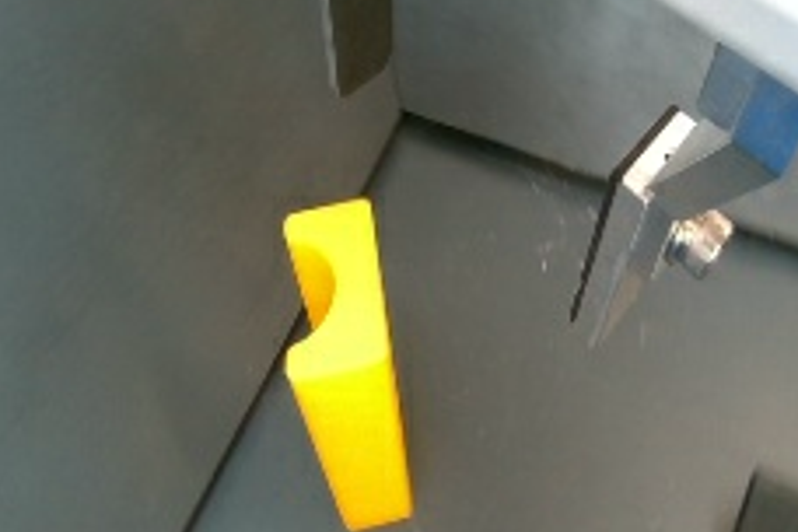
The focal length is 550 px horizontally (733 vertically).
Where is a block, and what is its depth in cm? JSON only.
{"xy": [344, 379], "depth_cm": 15.7}
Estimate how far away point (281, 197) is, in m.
0.277
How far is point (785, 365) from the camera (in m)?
0.262
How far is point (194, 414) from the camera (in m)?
0.236
